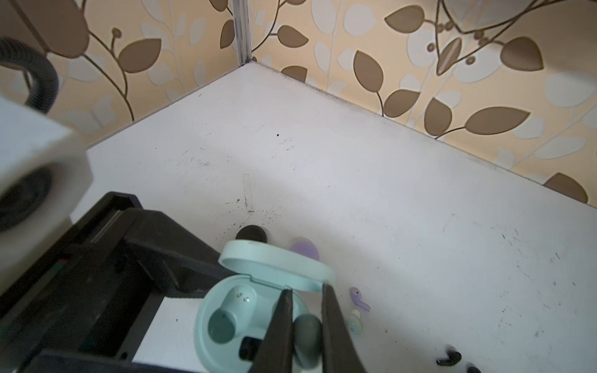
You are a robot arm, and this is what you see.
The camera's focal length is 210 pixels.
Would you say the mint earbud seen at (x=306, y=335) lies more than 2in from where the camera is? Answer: yes
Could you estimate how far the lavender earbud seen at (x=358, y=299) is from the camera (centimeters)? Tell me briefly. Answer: Relative to the camera, the lavender earbud seen at (x=358, y=299) sits at a depth of 30.5cm.
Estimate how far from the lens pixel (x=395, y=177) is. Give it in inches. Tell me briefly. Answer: The estimated depth of pixel (x=395, y=177) from the camera is 18.5in.
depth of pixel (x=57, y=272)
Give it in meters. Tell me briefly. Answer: From where the picture was taken, pixel (x=57, y=272) is about 0.090m away.
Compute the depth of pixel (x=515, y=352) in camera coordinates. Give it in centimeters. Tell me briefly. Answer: The distance from the camera to pixel (x=515, y=352) is 29.3cm.
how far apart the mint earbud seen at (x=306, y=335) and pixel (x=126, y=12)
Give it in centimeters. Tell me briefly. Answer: A straight line from the mint earbud seen at (x=306, y=335) to pixel (x=126, y=12) would be 63.5cm long.
